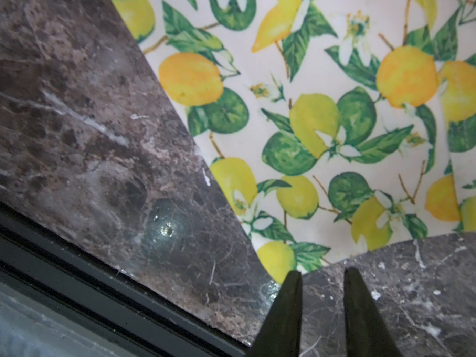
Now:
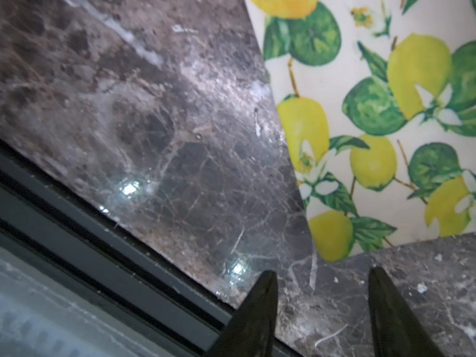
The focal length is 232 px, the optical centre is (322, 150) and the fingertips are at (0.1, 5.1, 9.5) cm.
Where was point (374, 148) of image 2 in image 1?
[295, 185]
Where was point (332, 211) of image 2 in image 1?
[273, 241]
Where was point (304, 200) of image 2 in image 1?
[248, 236]
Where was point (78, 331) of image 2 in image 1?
out of view
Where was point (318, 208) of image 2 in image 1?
[261, 241]
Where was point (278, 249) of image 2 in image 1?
[246, 275]
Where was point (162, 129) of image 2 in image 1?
[138, 192]
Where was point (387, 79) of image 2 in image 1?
[292, 130]
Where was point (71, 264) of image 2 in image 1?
[90, 309]
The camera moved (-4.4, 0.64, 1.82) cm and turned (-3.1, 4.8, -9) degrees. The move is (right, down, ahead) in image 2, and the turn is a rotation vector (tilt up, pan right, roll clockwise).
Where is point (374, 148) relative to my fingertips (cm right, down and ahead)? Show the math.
Same point in image 1: (295, 185)
Lens distortion: small
Without the rotation = (295, 185) rotated by (3.1, -4.8, 9) degrees = (271, 166)
Disparity in x = 271 − 374 = -103 px
Pixels from centre = 271 − 322 = -51 px
Depth = (focal length × move right − pixels from centre × move ahead) / disparity = (232 × (-4.4) − (-51) × 1.82) / (-103) = (-1020.8 − (-92.82)) / (-103) = -927.98 / (-103) = 9.0 cm
Right of the camera = (x − centre x) × depth / focal length = (374 − 322) × 9.0 / 232 = 2.0 cm
Down from the camera = (y − centre y) × depth / focal length = (148 − 150) × 9.0 / 232 = -0.1 cm
From the fingertips = (right, down, depth) − fingertips = (2.0, -0.1, 9.0) − (0.1, 5.1, 9.5) = (1.9, -5.2, -0.5) cm
Between the fingers? no
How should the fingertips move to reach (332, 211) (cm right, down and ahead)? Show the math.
Same point in image 1: (273, 241)
Lens distortion: small
Without the rotation = (273, 241) rotated by (3.1, -4.8, 9) degrees = (241, 219)
Disparity in x = 241 − 332 = -91 px
Pixels from centre = 241 − 322 = -81 px
Depth = (focal length × move right − pixels from centre × move ahead) / disparity = (232 × (-4.4) − (-81) × 1.82) / (-91) = (-1020.8 − (-147.42)) / (-91) = -873.38 / (-91) = 9.6 cm
Right of the camera = (x − centre x) × depth / focal length = (332 − 322) × 9.6 / 232 = 0.4 cm
Down from the camera = (y − centre y) × depth / focal length = (211 − 150) × 9.6 / 232 = 2.5 cm
From the fingertips = (right, down, depth) − fingertips = (0.4, 2.5, 9.6) − (0.1, 5.1, 9.5) = (0.3, -2.6, 0.1) cm
Between the fingers? no
